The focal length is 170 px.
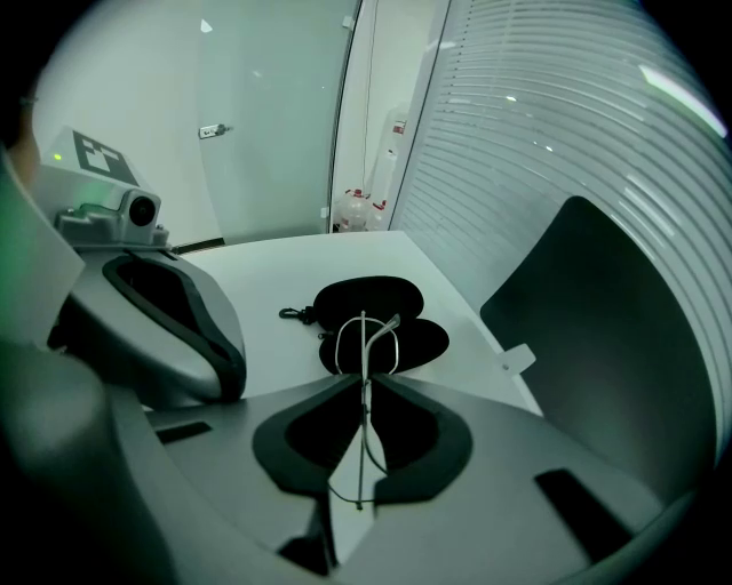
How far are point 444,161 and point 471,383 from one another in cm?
41.2

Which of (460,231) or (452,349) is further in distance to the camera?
(460,231)

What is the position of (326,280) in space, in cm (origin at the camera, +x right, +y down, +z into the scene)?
(-6.9, -1.9, 28.4)

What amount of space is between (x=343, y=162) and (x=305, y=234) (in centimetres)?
66.8

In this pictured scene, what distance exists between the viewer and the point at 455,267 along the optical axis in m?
0.335

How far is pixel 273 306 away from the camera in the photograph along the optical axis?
0.770ft

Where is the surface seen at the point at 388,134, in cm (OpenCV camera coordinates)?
(17.1, -129.5, 111.1)

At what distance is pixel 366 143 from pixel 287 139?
0.664 meters

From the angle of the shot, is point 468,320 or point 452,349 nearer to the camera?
point 452,349

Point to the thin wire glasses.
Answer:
(370, 337)

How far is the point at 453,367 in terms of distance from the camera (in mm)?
214

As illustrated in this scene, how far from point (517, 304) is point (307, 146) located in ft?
4.326

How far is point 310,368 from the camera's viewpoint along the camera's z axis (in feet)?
0.617

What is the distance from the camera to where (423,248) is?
0.409 metres

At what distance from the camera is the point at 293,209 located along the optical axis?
1.160m

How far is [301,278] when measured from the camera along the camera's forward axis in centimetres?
27.9

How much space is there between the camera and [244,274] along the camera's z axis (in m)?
0.262

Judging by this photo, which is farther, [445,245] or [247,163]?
[247,163]
